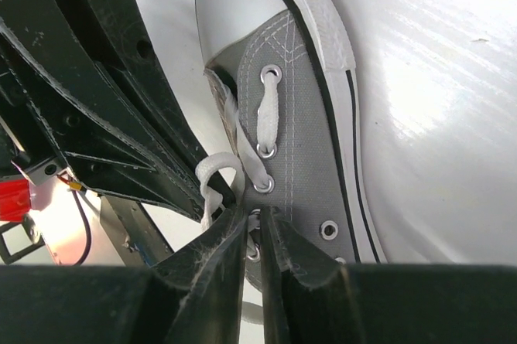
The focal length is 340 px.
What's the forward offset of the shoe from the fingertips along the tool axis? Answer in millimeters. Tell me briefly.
About 53mm along the axis.
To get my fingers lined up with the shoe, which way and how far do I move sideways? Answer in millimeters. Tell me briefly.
11mm to the right to line up with the shoe.
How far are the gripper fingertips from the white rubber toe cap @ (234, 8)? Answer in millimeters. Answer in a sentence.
That's about 96mm.
